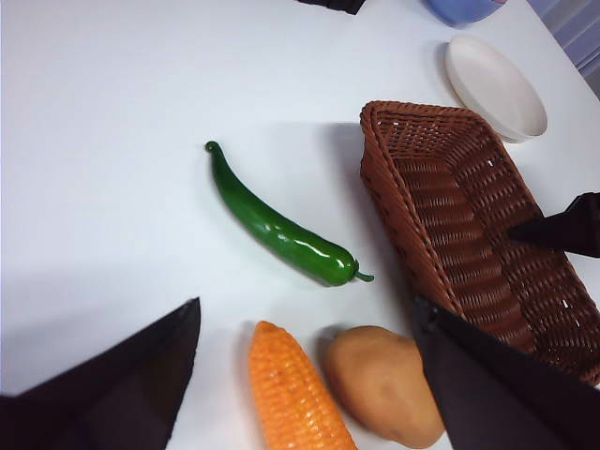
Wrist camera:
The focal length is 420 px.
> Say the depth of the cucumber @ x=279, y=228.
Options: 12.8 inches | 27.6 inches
12.8 inches
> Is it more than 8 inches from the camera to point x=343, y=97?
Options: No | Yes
Yes
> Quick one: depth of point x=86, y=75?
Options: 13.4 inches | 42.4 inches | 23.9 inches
13.4 inches
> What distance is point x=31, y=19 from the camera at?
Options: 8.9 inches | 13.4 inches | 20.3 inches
13.4 inches
